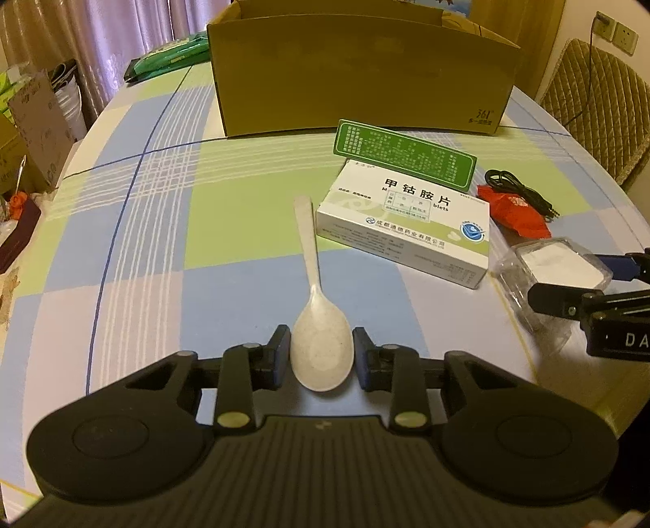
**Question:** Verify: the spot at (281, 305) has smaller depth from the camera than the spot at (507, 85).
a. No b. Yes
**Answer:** b. Yes

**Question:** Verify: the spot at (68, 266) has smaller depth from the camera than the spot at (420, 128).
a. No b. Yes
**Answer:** b. Yes

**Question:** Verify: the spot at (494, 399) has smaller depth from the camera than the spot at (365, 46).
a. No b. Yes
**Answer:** b. Yes

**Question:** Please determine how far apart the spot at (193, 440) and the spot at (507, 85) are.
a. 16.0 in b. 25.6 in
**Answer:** a. 16.0 in

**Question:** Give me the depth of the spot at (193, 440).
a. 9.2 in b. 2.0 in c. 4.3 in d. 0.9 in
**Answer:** b. 2.0 in

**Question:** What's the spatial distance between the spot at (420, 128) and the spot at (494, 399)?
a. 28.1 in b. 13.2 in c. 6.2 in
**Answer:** b. 13.2 in

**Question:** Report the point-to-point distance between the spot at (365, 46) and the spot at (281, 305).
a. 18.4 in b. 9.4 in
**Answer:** b. 9.4 in

